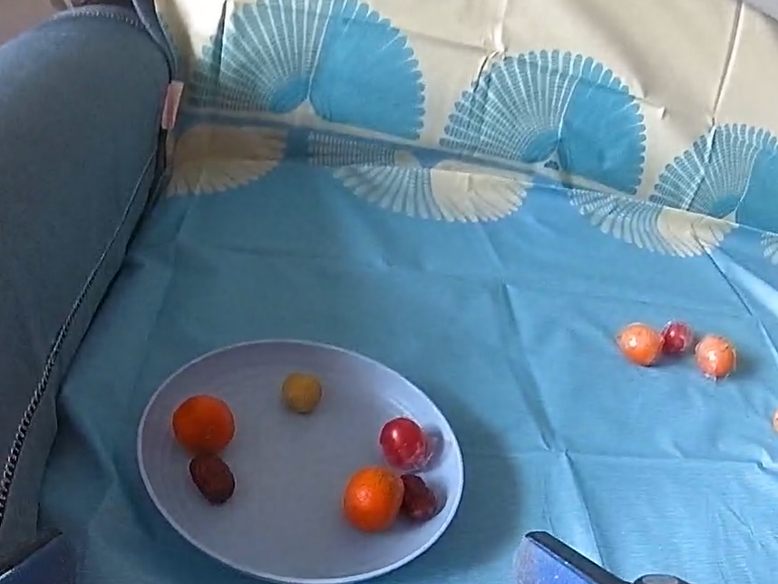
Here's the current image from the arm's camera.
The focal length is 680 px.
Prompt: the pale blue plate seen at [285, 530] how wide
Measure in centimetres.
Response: About 19.7 cm.

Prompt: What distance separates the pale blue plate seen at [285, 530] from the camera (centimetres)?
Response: 38.0 cm.

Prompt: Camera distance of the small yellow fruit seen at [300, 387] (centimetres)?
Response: About 45.2 cm.

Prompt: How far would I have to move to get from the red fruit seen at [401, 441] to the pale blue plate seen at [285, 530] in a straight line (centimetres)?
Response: They're about 9.3 cm apart.

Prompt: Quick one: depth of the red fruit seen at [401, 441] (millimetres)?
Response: Its depth is about 416 mm.

